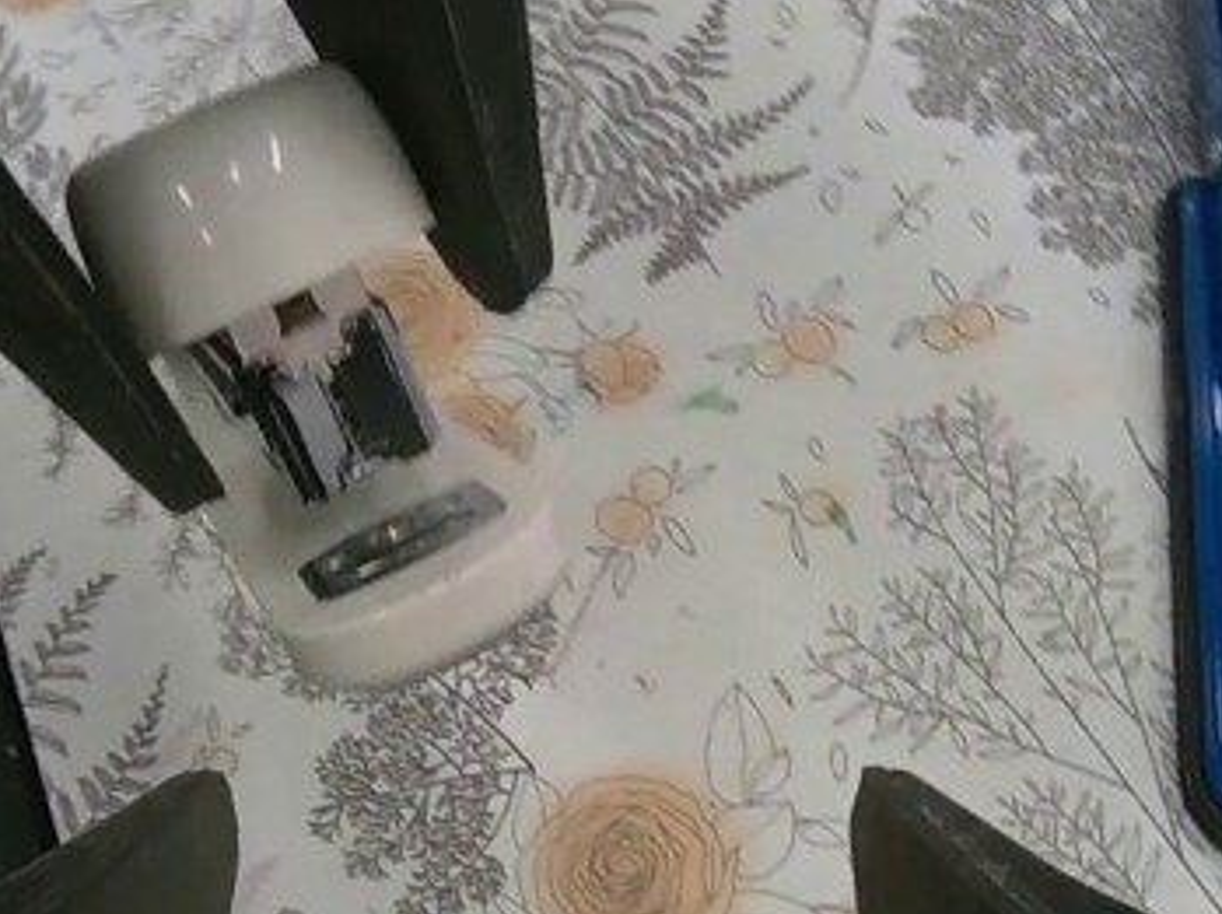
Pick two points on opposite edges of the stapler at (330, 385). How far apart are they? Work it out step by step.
True size ≈ 5.1 cm
Edges: (196, 110), (461, 655)
Size in pixels = sqrt((461 - 196)^2 + (655 - 110)^2) = 606 px
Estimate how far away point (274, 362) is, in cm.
11.7
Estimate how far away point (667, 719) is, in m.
0.284
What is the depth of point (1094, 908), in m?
0.101
